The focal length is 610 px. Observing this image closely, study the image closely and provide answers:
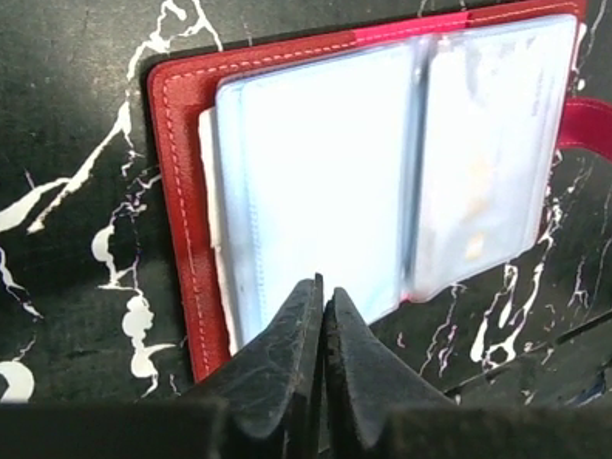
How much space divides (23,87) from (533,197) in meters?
0.180

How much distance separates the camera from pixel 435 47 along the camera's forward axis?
0.568ft

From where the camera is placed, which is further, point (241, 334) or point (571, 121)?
point (571, 121)

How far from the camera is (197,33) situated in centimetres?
14.1

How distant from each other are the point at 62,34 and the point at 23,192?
0.117 feet

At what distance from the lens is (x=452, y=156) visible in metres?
0.195

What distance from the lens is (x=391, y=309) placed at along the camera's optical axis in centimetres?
21.5

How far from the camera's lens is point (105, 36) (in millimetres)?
130

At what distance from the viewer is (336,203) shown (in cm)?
17.6

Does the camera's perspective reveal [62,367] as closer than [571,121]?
Yes

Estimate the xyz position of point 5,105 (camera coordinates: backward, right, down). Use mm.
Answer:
(-126, -62, -25)

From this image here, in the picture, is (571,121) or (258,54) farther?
(571,121)

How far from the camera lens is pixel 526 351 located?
318mm

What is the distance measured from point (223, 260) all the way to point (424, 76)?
7.8cm

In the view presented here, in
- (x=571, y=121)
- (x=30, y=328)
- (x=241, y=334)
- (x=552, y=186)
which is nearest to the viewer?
(x=30, y=328)

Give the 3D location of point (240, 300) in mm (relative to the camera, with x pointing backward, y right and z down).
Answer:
(-170, -18, 20)

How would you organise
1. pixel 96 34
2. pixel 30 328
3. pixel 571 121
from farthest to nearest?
pixel 571 121 → pixel 30 328 → pixel 96 34

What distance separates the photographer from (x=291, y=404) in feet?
0.255

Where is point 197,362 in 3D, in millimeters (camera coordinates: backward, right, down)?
(-182, -32, 39)

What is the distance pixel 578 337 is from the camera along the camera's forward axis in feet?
1.154

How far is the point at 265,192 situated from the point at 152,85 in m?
0.040

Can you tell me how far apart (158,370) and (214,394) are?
0.347 ft
